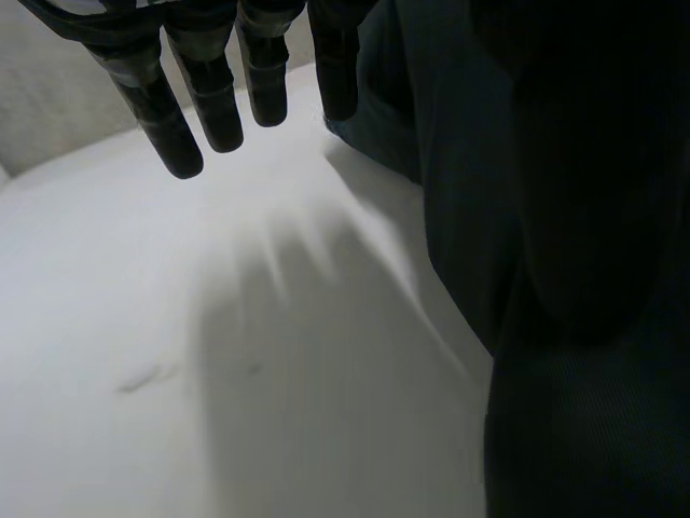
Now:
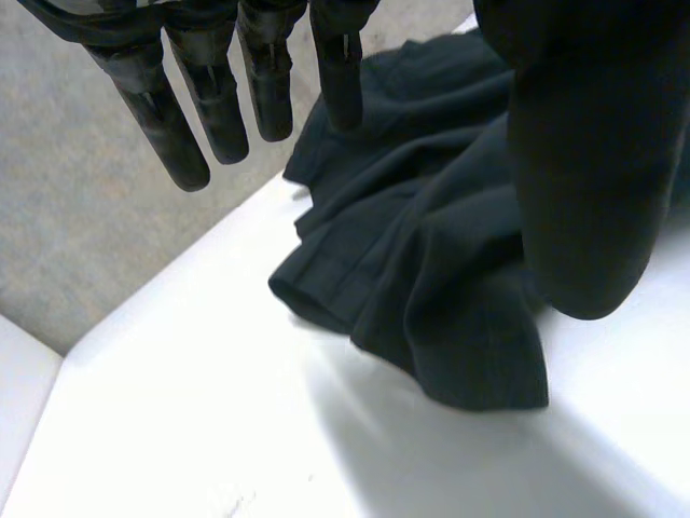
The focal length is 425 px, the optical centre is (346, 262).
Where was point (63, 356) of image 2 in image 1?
[11, 176]
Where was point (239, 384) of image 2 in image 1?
[198, 246]
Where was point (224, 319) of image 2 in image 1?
[202, 180]
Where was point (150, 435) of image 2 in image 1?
[73, 272]
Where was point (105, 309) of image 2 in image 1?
[73, 143]
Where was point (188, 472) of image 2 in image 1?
[102, 321]
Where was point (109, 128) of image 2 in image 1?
out of view
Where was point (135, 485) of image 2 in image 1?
[35, 318]
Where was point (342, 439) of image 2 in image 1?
[310, 335]
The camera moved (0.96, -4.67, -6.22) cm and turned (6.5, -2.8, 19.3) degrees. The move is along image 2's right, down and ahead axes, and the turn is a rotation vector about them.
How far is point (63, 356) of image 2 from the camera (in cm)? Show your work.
Same point in image 1: (11, 176)
Lens distortion: small
Corrected for the turn = (11, 176) rotated by (-6.5, 2.8, -19.3) degrees = (42, 334)
Parallax in y = 334 - 356 = -22 px
Pixels from centre = 334 - 262 = 72 px
Depth = (focal length * move down - pixels from centre * move ahead) / parallax = (425 * (-4.67) - 72 * (-6.22)) / (-22) = (-1984.75 - (-447.84)) / (-22) = -1536.91 / (-22) = 69.9 cm
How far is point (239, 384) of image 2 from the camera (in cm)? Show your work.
Same point in image 1: (198, 246)
Lens distortion: small
Corrected for the turn = (198, 246) rotated by (-6.5, 2.8, -19.3) degrees = (230, 339)
Parallax in y = 339 - 384 = -45 px
Pixels from centre = 339 - 262 = 77 px
Depth = (focal length * move down - pixels from centre * move ahead) / parallax = (425 * (-4.67) - 77 * (-6.22)) / (-45) = (-1984.75 - (-478.94)) / (-45) = -1505.81 / (-45) = 33.5 cm
